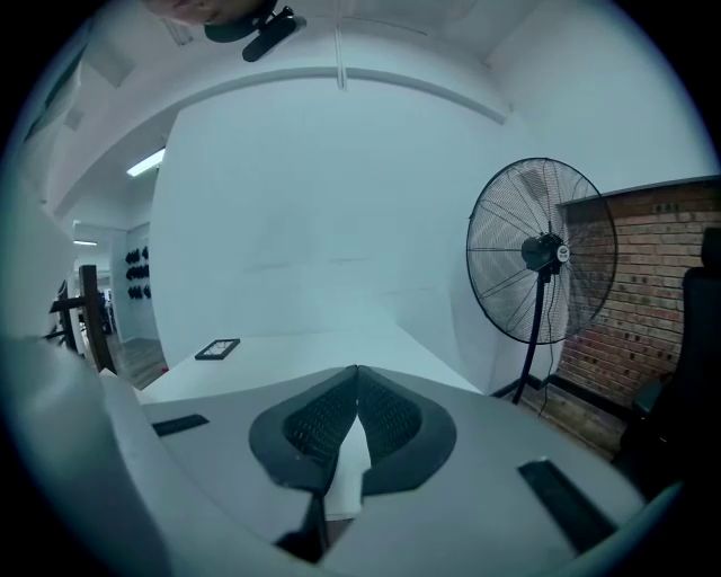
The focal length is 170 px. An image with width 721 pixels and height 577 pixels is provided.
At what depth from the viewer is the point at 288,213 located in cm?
62.3

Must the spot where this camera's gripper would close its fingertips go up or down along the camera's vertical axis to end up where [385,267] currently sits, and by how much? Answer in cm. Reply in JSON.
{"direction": "up", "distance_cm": 12.5}

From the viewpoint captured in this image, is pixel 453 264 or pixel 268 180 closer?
pixel 268 180

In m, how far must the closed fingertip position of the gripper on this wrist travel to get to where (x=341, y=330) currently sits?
0.594

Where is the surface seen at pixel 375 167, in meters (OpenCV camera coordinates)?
(0.067, -0.524, 0.670)

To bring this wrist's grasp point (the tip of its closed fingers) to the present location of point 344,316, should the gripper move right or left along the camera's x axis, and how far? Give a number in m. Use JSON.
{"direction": "left", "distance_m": 0.061}

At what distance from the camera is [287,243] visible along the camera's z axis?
24.79 inches

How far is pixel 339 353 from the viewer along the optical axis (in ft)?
1.639

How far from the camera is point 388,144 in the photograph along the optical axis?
67.2cm

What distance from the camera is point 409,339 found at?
558 millimetres

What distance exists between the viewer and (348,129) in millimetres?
635

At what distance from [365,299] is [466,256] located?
439 mm

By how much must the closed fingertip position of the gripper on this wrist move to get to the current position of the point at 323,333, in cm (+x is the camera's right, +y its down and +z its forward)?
(-14.2, 14.2, 55.7)

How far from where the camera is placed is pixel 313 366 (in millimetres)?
431

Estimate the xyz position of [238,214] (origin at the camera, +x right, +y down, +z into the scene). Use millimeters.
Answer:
(-506, -289, 585)

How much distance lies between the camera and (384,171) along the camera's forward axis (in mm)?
678

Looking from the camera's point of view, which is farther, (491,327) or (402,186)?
(491,327)

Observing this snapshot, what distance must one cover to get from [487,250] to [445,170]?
0.484 m

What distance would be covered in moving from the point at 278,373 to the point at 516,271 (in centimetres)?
94.8

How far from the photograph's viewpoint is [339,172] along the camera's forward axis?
25.43 inches

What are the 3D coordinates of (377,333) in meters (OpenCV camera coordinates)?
(0.066, 0.186, 0.638)

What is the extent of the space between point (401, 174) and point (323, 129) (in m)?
0.425

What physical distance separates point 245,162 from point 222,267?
1.553ft

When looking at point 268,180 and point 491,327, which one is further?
point 491,327

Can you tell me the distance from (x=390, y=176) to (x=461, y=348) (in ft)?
3.068
